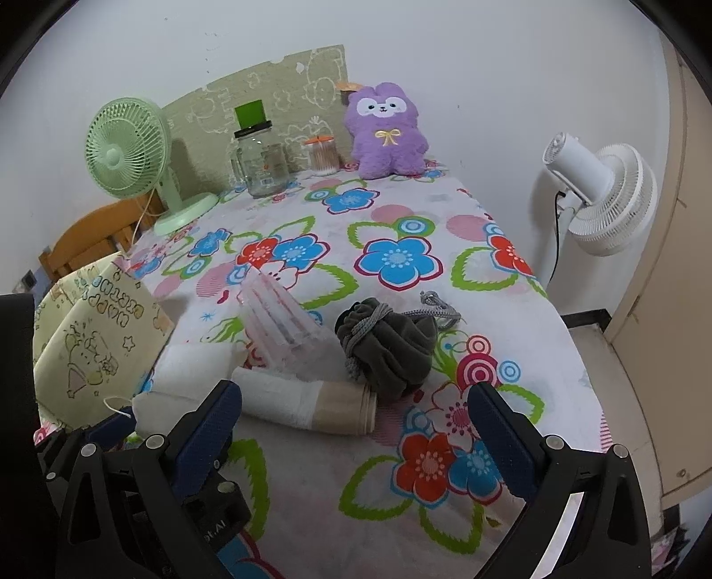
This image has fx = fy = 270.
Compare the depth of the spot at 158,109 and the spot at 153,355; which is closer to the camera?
spot at 153,355
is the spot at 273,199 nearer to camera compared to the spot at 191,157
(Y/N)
Y.
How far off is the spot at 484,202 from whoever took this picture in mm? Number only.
608
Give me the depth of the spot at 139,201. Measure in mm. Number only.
545
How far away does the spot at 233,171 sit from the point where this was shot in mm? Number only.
562
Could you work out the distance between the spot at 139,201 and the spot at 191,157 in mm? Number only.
201
